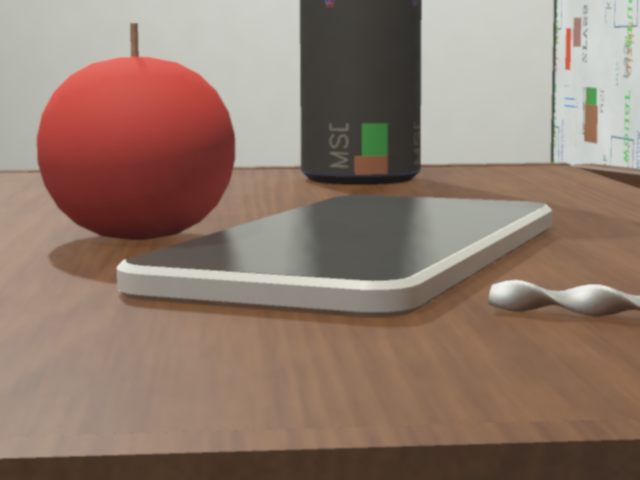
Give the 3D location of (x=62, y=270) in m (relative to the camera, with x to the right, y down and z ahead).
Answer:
(-0.069, 0.008, 0.347)

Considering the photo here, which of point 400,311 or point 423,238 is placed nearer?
point 400,311

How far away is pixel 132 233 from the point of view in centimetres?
38.7

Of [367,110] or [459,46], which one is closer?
[367,110]

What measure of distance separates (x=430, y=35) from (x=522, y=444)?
3292mm

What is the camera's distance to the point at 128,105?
372 millimetres

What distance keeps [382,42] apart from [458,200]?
0.442 feet

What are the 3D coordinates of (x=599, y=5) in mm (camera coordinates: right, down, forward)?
(195, -164, 908)

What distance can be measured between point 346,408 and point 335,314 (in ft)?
0.24

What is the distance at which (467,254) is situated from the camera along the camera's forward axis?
32.6 centimetres

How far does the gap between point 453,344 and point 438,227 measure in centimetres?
10.9

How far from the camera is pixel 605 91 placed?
90.2cm

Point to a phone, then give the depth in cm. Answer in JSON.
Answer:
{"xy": [339, 255], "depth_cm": 31.8}

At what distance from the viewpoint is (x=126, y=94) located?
373 millimetres

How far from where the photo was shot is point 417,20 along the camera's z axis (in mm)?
554

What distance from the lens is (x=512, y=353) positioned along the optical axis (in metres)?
0.25

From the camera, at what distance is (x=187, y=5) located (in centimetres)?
374.8
